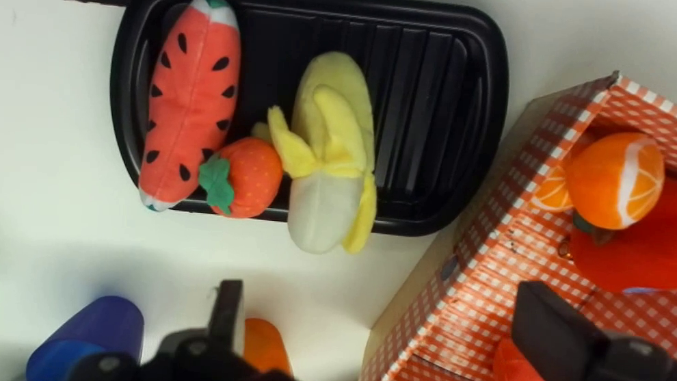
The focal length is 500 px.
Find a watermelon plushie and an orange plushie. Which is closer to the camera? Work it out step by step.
Watermelon plushie: at (192, 102), depth ≈ 30.9 cm
Orange plushie: at (617, 181), depth ≈ 27.6 cm
Compare the depths: 27.6 < 30.9
Closer to the camera: orange plushie
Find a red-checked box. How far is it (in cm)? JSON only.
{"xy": [422, 328], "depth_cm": 31.7}
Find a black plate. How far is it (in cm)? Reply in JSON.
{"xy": [435, 122], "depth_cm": 35.5}
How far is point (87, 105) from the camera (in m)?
0.365
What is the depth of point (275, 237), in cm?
40.2
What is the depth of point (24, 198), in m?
0.399
